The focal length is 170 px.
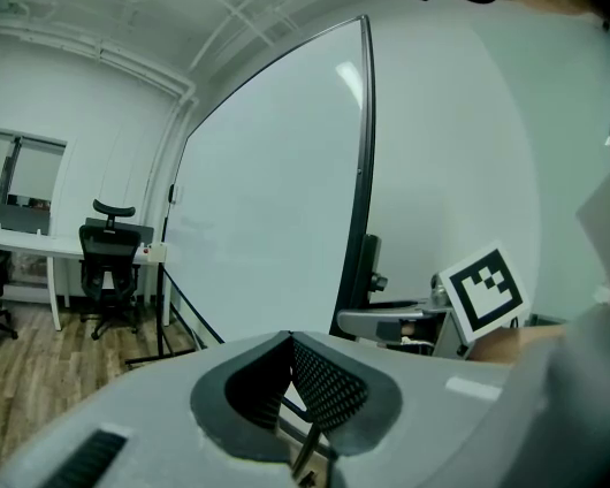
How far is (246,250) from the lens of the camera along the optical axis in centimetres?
35.8

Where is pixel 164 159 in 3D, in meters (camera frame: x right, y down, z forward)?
(-1.838, -1.145, 1.756)

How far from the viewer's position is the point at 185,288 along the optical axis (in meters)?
0.603

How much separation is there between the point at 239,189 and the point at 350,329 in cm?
39.7

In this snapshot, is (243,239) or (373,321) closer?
(373,321)

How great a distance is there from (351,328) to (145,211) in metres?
2.519

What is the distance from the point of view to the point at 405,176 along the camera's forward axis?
0.621 metres

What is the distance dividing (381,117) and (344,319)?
2.966 feet

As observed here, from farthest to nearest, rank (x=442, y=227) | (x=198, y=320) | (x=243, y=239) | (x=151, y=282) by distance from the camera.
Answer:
(x=151, y=282) → (x=198, y=320) → (x=442, y=227) → (x=243, y=239)

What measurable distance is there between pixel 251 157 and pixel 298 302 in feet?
1.196

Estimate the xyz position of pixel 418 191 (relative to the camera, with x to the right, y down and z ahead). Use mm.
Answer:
(431, -199, 592)

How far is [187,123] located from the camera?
6.289 feet

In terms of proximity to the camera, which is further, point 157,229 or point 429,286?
point 157,229

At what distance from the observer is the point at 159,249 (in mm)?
839

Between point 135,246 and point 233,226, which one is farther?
point 135,246

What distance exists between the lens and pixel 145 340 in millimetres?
1088

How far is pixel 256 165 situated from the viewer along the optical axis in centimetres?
38.5

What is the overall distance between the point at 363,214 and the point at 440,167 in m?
0.601

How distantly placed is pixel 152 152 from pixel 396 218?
272.0cm

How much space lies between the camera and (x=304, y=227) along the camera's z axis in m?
0.274

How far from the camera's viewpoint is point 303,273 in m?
0.250

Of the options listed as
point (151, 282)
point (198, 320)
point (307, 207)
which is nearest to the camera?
point (307, 207)

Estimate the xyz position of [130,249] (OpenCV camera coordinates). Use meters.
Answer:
(-1.465, 0.034, 1.066)
